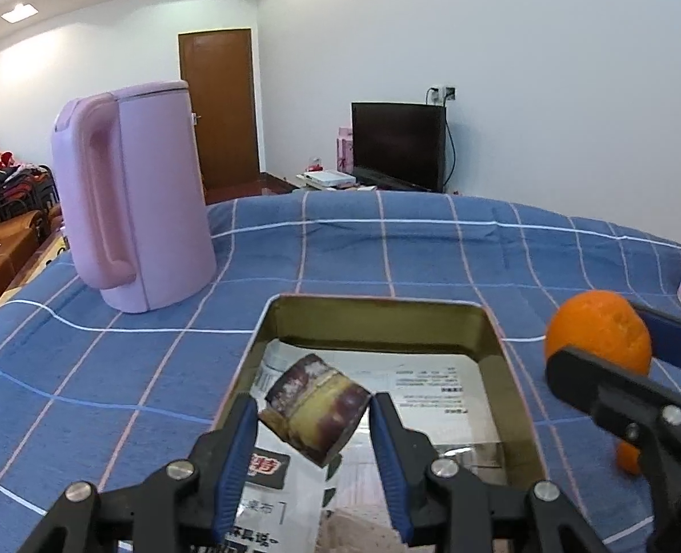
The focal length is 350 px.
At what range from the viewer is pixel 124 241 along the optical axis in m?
0.265

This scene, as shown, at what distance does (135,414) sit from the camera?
7.21 inches

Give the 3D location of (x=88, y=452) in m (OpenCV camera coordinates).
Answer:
(-0.152, 0.104, 0.151)

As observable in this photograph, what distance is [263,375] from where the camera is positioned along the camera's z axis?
216 mm

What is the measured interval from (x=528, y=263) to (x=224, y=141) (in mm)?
4168

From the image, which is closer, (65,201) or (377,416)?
(377,416)

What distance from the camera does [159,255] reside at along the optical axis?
29.2 cm

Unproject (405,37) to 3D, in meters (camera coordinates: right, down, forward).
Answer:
(0.394, -1.376, 1.634)

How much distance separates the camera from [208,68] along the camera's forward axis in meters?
3.381

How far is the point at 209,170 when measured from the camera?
3.887m

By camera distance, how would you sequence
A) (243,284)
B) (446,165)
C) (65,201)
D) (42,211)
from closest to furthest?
(65,201), (243,284), (446,165), (42,211)

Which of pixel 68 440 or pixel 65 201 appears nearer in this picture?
pixel 68 440

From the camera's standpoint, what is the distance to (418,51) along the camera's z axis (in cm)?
159.5

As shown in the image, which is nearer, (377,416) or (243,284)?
(377,416)

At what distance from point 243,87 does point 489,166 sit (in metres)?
3.405

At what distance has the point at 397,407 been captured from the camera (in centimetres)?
20.5

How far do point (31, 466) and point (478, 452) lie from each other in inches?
11.00

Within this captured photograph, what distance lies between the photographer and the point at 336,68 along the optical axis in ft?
7.585

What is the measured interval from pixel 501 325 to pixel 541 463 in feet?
0.585

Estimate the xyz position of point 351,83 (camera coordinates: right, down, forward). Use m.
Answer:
(0.103, -1.383, 2.217)

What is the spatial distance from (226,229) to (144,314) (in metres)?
0.158

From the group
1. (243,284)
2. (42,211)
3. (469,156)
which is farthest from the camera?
(42,211)

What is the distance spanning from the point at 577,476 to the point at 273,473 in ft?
0.587
